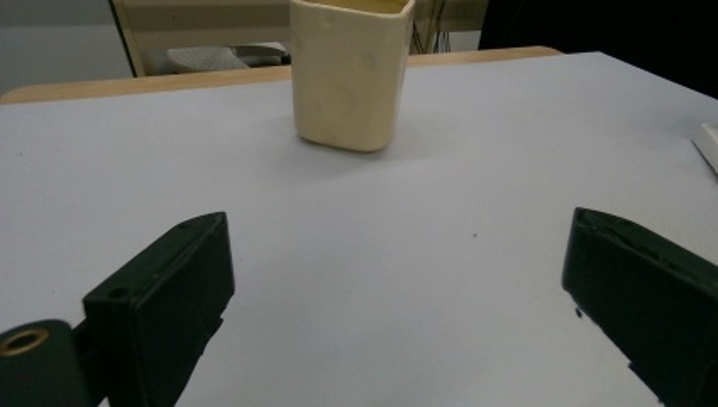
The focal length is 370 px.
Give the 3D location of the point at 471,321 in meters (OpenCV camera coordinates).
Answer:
(0.060, 0.063, 0.197)

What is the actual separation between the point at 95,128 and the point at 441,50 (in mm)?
1694

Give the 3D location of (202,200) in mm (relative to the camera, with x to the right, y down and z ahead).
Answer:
(-108, -2, 253)

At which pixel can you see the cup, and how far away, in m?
(351,72), 0.259 m

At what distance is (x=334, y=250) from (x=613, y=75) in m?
0.521

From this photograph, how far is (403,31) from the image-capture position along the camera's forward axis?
0.812 feet

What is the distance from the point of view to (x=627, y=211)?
11.11 inches

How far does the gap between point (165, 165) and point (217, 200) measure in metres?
0.062

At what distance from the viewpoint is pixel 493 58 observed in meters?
0.584

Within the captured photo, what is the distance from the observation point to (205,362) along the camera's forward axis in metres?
0.170

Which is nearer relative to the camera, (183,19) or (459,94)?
(459,94)

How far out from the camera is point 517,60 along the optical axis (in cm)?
53.2

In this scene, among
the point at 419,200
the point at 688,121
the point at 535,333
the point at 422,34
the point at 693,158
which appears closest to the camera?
the point at 535,333

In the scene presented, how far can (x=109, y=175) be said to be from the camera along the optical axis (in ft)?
0.871

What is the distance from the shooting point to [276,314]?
19.1 centimetres

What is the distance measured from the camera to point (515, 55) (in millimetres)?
607

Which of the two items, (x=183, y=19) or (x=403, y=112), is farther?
(x=183, y=19)

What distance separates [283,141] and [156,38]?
121.1 cm
